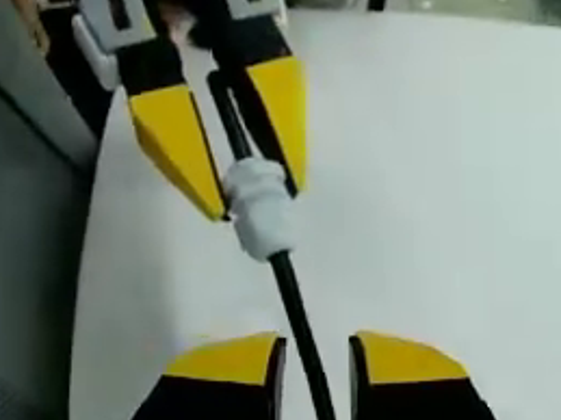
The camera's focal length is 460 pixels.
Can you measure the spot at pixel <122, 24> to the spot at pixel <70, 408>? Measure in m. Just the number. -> 0.206
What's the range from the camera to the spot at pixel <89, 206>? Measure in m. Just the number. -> 0.331
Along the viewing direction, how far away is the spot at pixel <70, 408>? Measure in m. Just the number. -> 0.225
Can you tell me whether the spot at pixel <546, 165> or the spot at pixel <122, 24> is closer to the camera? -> spot at pixel <122, 24>
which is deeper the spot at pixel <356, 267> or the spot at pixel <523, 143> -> spot at pixel <523, 143>
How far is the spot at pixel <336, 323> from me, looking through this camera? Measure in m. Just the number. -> 0.285
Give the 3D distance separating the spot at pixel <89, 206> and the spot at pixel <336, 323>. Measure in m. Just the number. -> 0.199
